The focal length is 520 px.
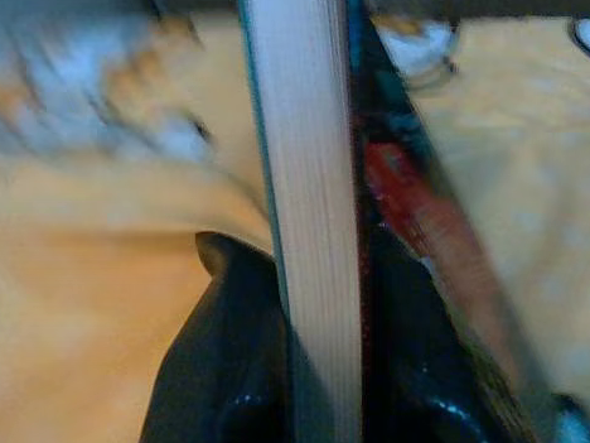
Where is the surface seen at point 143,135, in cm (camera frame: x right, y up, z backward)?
(-11.7, 6.6, -38.7)

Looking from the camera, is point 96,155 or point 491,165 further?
point 96,155

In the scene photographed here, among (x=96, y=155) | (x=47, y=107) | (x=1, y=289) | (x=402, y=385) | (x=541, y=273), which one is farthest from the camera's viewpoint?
(x=47, y=107)

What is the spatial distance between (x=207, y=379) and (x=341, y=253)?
0.02 m

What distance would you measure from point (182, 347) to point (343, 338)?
2.0cm

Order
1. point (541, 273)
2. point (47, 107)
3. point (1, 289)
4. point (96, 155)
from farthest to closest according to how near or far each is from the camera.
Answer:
point (47, 107), point (96, 155), point (1, 289), point (541, 273)

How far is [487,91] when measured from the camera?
326 millimetres

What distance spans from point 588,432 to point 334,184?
16.9 cm

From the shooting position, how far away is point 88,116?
0.45 m

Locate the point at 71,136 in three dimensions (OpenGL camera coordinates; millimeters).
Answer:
(-187, 70, -417)

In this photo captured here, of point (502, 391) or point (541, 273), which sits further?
point (541, 273)

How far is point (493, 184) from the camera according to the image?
0.27 m

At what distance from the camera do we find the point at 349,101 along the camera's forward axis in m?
0.07

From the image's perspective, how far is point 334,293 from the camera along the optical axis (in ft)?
0.21

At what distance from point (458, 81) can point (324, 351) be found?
0.31 metres

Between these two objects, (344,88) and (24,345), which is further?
(24,345)

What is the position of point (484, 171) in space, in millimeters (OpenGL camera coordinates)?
(100, 27, -273)

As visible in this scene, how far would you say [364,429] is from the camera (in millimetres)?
69

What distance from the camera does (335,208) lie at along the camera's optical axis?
0.06 m

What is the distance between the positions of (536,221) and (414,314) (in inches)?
8.10

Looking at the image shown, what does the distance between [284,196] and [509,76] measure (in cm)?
31.6

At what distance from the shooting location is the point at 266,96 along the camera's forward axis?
6.6 cm

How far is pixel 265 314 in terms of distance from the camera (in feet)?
0.22
